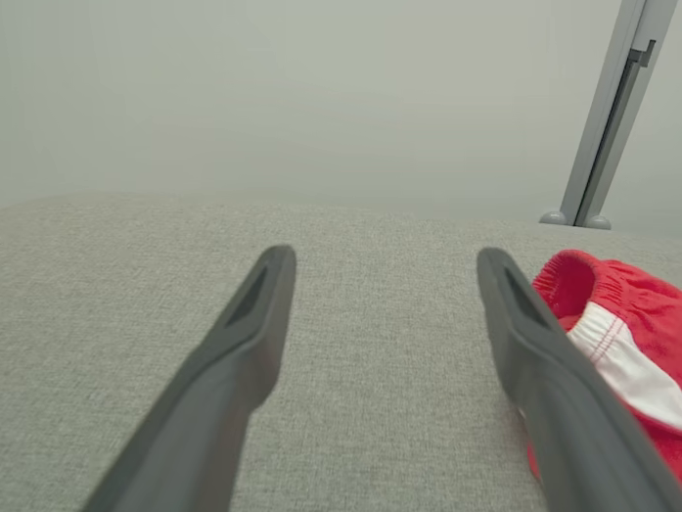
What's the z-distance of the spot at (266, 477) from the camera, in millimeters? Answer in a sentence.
Relative to the camera, the spot at (266, 477) sits at a depth of 214mm.
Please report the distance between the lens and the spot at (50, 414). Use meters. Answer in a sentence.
From where the picture was taken, the spot at (50, 414) is about 0.244m away.
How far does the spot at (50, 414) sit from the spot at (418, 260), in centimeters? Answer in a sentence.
The spot at (418, 260) and the spot at (50, 414) are 23.6cm apart.
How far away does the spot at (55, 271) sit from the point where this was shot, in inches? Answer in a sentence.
The spot at (55, 271) lies at roughly 13.6in from the camera.
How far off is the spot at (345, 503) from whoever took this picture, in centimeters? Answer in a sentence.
The spot at (345, 503) lies at roughly 20.4cm from the camera.
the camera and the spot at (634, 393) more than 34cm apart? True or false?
False
